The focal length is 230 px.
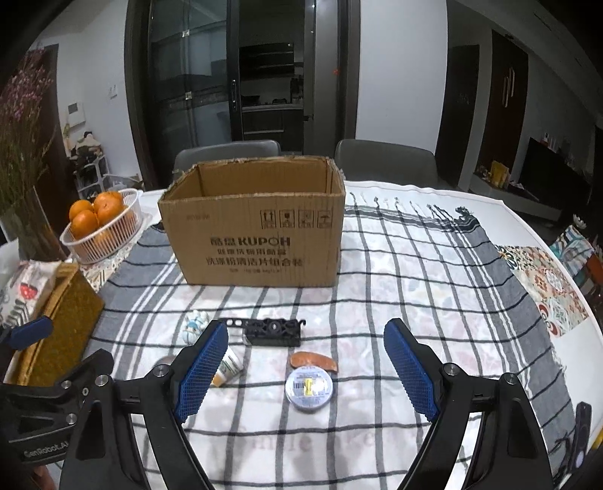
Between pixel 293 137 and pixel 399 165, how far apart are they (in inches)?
108.24

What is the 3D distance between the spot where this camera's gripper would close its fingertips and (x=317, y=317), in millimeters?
176

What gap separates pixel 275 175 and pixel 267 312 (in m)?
0.217

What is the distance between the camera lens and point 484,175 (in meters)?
1.894

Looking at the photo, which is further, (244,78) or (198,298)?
(244,78)

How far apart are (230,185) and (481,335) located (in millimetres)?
475

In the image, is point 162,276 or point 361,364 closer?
point 361,364

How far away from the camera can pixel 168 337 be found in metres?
0.266

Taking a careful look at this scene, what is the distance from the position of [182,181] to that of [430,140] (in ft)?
5.123

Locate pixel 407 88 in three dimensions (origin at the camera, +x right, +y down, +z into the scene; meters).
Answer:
(0.626, -1.050, 1.031)

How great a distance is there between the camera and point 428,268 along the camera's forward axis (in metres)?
0.370

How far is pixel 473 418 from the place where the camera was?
17.3 cm

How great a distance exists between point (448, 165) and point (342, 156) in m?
2.800

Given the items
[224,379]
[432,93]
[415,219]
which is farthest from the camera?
[432,93]

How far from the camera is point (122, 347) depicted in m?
0.241

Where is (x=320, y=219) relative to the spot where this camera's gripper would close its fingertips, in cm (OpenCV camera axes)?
(1.6, -8.1, 12.7)

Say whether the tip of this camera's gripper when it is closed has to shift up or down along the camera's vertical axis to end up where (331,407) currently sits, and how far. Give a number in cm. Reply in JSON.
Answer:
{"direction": "down", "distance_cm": 12.1}

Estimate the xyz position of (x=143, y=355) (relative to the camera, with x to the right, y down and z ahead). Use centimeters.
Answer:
(-21.9, 12.9, 23.9)

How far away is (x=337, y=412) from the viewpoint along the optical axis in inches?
8.08

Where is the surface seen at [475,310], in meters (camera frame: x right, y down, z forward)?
(0.278, 0.082, 0.297)

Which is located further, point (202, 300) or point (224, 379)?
point (202, 300)

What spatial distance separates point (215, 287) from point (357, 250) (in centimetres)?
24.7

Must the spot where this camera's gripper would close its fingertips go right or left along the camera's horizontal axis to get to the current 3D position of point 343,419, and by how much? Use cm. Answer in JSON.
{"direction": "right", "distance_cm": 4.0}

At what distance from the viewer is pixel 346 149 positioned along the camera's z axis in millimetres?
658

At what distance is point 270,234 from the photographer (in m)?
0.270

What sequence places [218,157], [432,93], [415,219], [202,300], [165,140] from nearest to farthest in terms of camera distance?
[202,300]
[415,219]
[218,157]
[432,93]
[165,140]

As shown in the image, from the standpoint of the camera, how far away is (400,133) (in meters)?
1.245
